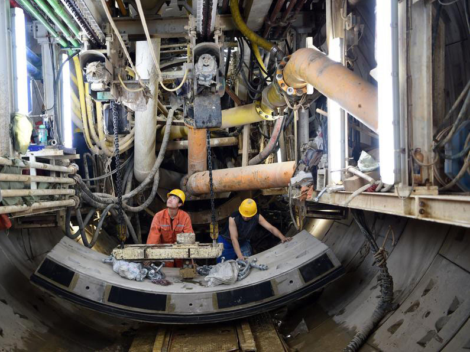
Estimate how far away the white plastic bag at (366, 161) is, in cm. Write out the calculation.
Endpoints: (360, 155), (378, 168)
Physical size ≈ 17.5 cm
Apparent size = √((378 − 360)² + (168 − 155)²) = 22 px
Focal length ≈ 440 px
Depth = focal length × physical size ÷ apparent size = 440 × 17.5 ÷ 22 = 350.0 cm
